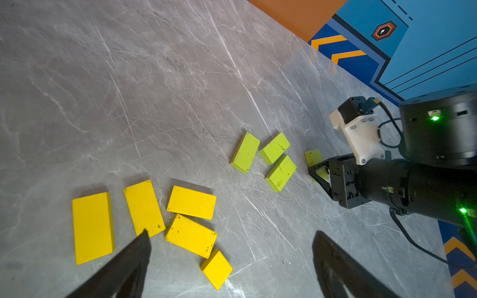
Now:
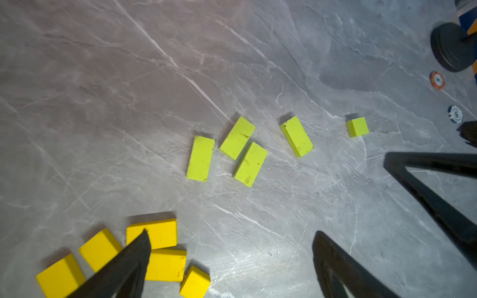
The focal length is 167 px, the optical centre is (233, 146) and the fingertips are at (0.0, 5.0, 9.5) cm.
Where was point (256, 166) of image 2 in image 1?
[287, 175]
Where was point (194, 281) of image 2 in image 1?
[219, 262]
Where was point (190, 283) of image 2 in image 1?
[215, 264]
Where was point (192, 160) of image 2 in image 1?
[240, 150]
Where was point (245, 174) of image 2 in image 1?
[278, 178]
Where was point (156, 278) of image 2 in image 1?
[186, 246]
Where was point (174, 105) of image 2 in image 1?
[233, 103]
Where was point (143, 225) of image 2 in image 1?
[188, 189]
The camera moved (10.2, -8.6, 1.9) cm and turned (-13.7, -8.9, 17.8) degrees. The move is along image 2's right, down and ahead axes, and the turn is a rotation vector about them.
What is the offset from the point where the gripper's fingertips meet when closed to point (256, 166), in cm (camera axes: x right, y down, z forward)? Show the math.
Same point in image 1: (287, 175)
Lens distortion: small
Without the rotation = (287, 175) rotated by (13.7, 8.9, -17.8) degrees = (318, 113)
Parallax in x = 318 - 256 = 62 px
Pixels from centre = 318 - 233 = 85 px
Depth = (focal length * move right - pixels from centre * move ahead) / parallax = (167 * 10.2 - 85 * 1.9) / 62 = (1703.4 - 161.5) / 62 = 1541.9 / 62 = 24.9 cm
Right of the camera ~ 3.5 cm
Down from the camera ~ 2.7 cm
From the fingertips = (right, down, depth) - fingertips = (3.5, 2.7, 24.9) - (0.0, 5.0, 9.5) = (3.5, -2.3, 15.4) cm
Between the fingers? no
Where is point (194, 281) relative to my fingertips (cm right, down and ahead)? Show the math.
Same point in image 1: (219, 262)
Lens distortion: small
Without the rotation = (219, 262) rotated by (13.7, 8.9, -17.8) degrees = (271, 207)
Parallax in x = 271 - 194 = 77 px
Pixels from centre = 271 - 233 = 38 px
Depth = (focal length * move right - pixels from centre * move ahead) / parallax = (167 * 10.2 - 38 * 1.9) / 77 = (1703.4 - 72.2) / 77 = 1631.2 / 77 = 21.2 cm
Right of the camera ~ -4.9 cm
Down from the camera ~ 16.1 cm
From the fingertips = (right, down, depth) - fingertips = (-4.9, 16.1, 21.2) - (0.0, 5.0, 9.5) = (-4.9, 11.1, 11.7) cm
Between the fingers? no
